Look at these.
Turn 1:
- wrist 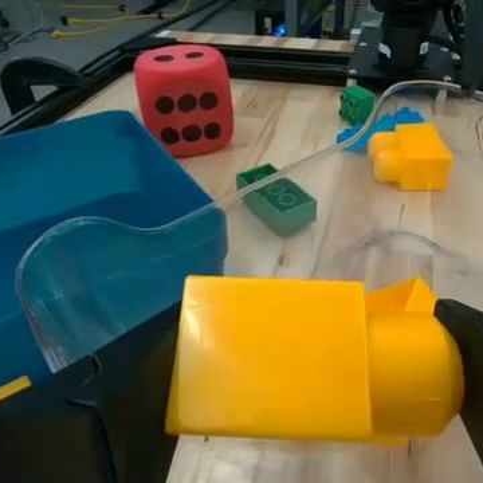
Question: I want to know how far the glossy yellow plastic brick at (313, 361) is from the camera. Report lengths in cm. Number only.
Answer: 8.0

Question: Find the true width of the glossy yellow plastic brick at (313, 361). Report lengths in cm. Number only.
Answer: 2.9

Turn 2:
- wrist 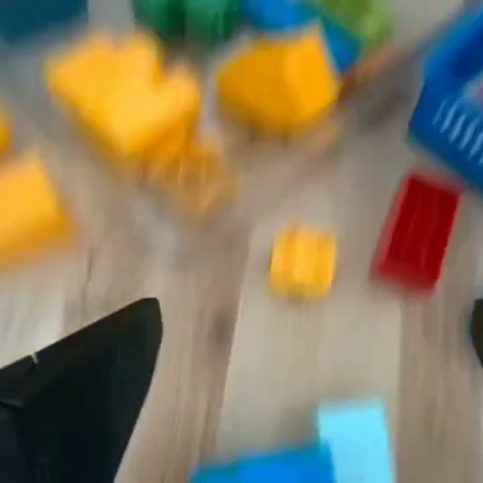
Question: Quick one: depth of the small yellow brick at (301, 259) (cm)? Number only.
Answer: 22.0

